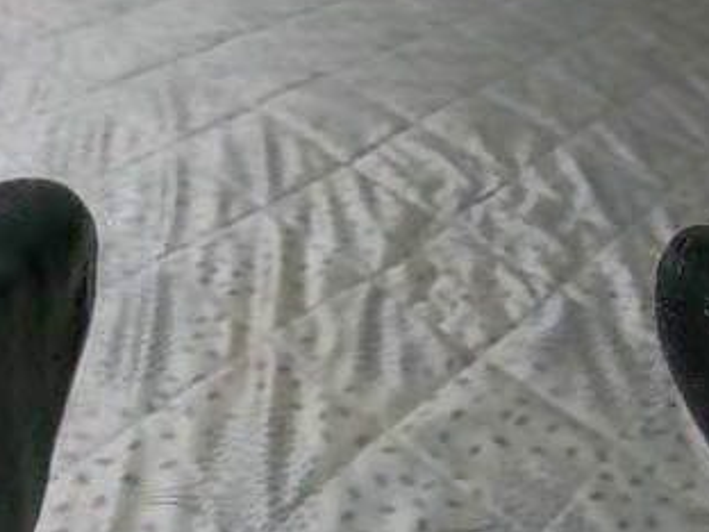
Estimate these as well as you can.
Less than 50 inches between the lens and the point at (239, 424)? Yes.
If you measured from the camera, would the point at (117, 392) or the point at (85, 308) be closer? The point at (85, 308).
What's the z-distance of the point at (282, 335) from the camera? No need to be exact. About 22 inches.
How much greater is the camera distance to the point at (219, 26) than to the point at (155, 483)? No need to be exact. About 14 inches.
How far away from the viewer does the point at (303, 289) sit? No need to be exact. About 24 inches.
